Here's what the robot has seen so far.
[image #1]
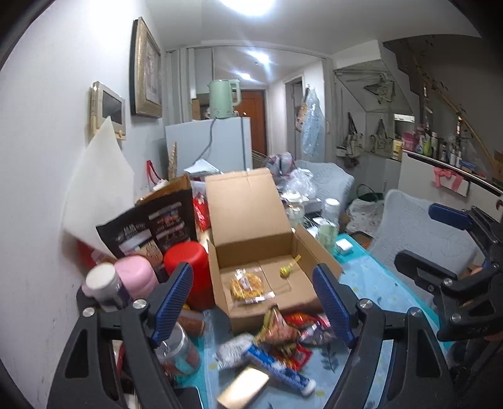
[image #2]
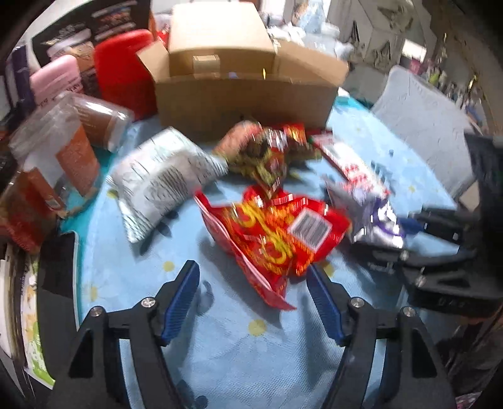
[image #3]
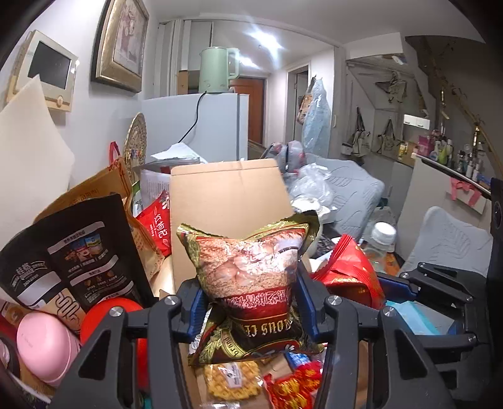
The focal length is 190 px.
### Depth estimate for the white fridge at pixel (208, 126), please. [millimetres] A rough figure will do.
805 mm

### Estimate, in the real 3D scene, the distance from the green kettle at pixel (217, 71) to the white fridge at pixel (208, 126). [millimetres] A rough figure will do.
276 mm

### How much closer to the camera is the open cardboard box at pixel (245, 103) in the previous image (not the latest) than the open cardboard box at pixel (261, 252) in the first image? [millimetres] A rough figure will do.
372 mm

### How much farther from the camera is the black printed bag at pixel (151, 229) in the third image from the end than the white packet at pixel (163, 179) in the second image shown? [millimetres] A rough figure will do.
260 mm

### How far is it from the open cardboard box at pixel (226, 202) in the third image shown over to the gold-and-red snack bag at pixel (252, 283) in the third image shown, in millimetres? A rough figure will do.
278 mm

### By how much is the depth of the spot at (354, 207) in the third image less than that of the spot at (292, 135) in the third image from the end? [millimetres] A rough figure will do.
2554 mm

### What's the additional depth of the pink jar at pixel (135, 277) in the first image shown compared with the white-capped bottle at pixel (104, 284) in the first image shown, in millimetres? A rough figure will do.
118 mm

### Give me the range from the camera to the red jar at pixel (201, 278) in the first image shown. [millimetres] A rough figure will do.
384 mm

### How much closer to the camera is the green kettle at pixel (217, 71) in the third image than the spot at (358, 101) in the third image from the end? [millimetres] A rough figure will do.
1121 mm

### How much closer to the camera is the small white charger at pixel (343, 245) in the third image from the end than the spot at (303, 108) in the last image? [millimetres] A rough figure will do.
1435 mm

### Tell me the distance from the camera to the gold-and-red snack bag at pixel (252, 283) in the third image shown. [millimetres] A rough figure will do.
78 mm

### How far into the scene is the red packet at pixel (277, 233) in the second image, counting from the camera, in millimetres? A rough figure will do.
125 mm

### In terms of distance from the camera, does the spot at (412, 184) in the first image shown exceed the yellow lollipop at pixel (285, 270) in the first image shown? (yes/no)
yes

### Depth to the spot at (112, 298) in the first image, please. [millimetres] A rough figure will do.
206 mm

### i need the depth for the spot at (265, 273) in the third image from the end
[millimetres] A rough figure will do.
523 mm

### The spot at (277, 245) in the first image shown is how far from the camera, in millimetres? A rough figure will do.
567 mm

